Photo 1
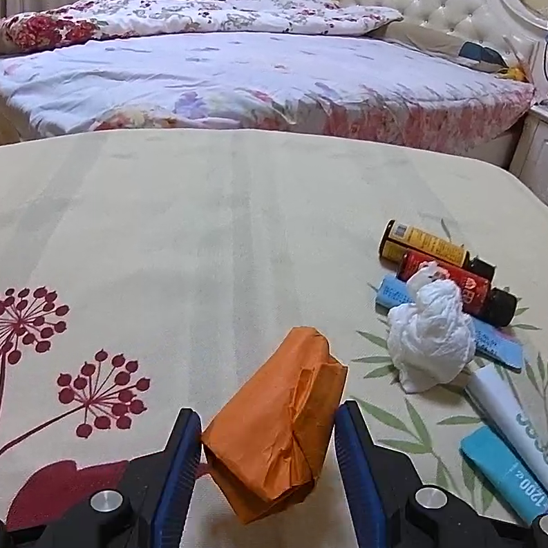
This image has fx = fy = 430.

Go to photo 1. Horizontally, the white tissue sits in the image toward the right.
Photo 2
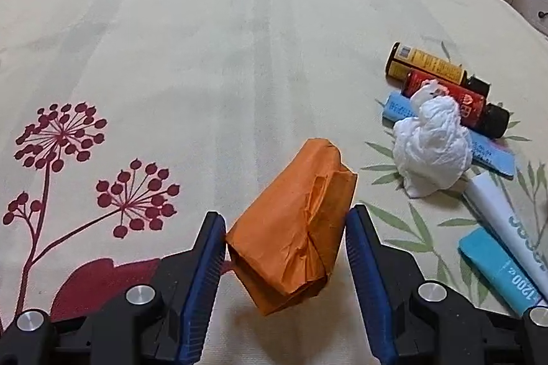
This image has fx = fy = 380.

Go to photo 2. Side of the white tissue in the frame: right.
